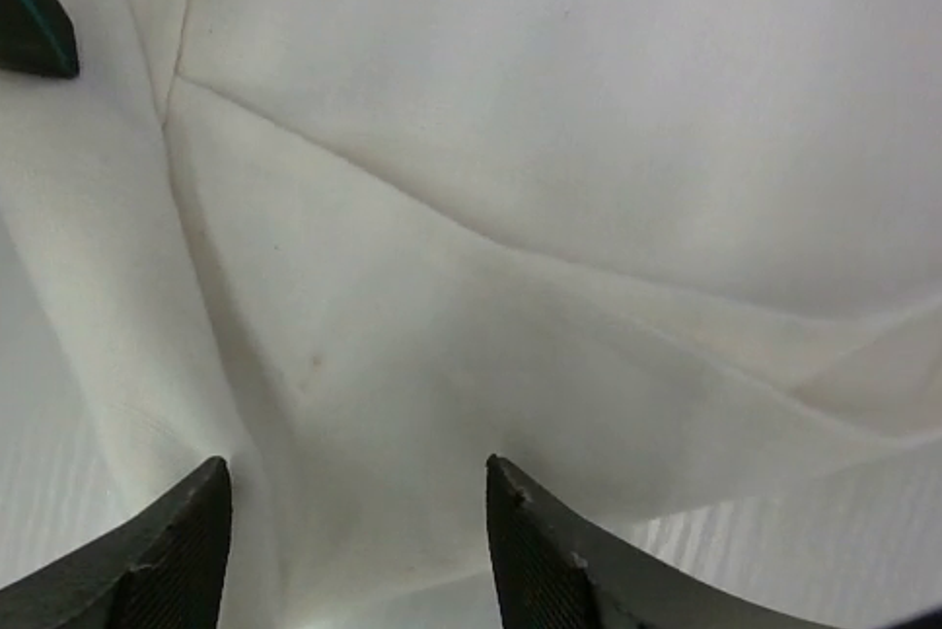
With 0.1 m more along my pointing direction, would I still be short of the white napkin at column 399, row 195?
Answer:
no
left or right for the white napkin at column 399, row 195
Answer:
right
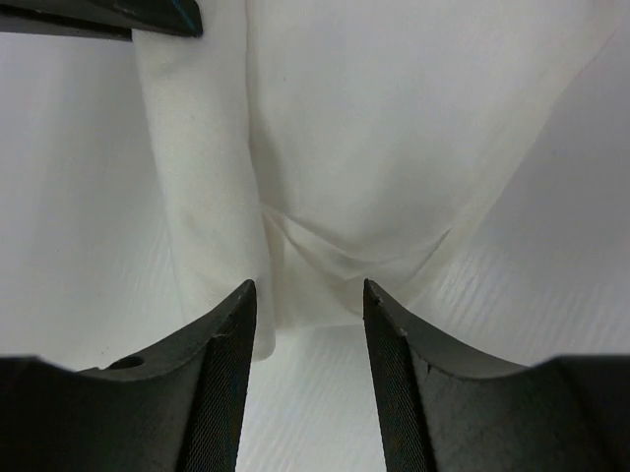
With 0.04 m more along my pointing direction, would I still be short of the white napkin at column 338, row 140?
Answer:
yes
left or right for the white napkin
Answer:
right
